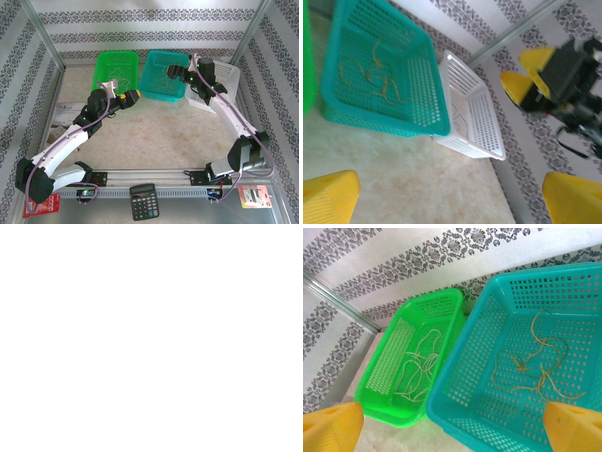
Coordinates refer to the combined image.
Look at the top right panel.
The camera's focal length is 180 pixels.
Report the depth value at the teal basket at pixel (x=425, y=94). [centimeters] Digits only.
48.6
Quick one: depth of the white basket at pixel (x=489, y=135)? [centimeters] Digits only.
64.2
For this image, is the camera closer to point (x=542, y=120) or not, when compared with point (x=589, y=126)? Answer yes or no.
no
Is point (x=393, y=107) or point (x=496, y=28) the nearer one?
point (x=393, y=107)
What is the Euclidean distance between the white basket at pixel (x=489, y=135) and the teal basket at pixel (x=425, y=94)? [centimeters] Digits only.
28.8
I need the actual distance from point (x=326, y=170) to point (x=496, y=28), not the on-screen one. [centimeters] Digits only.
73.2
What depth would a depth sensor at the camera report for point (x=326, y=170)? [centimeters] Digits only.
29.3
